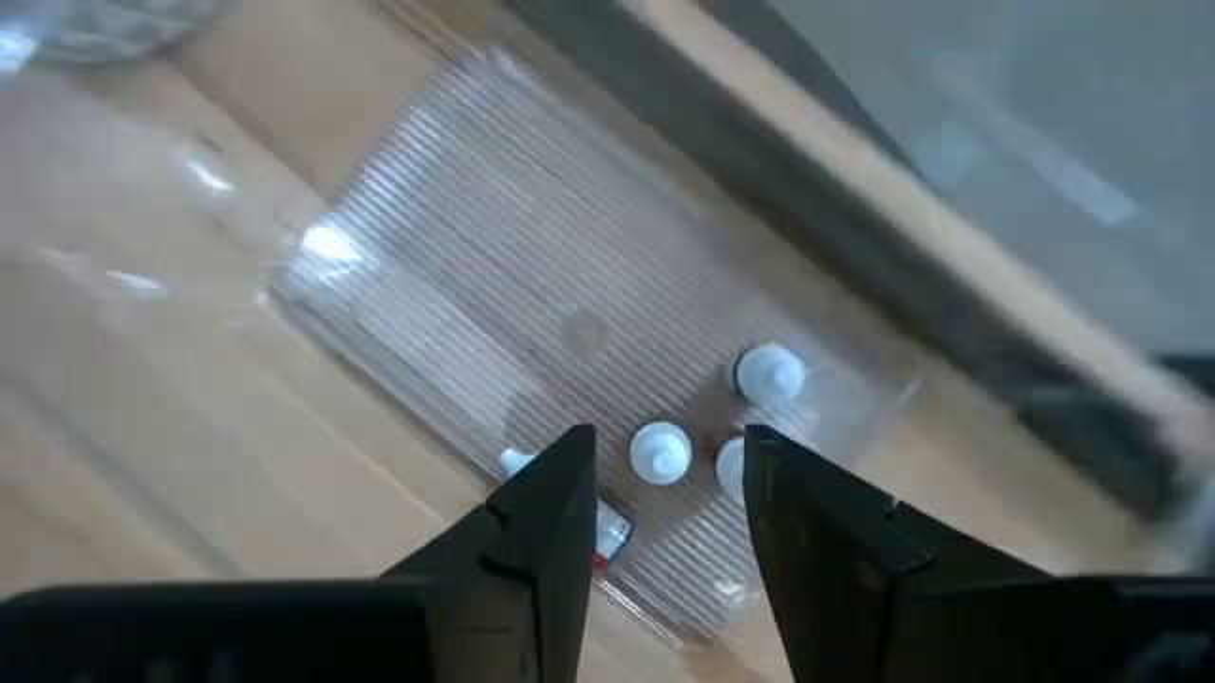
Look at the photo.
The small bottle at <659, 448>: how wide? Tell me briefly.
Roughly 21 millimeters.
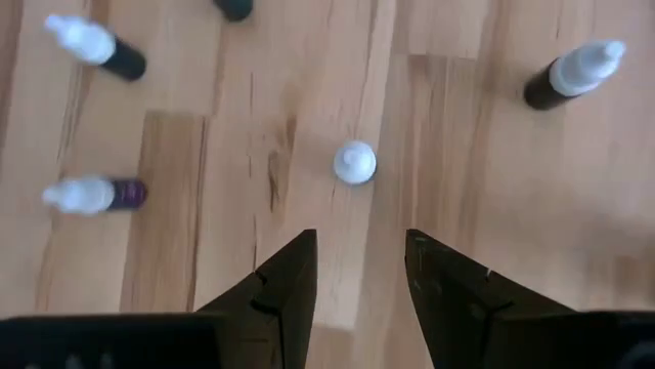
The small white-capped bottle at <89, 195>: how wide? Tell me briefly.
Roughly 17 millimeters.
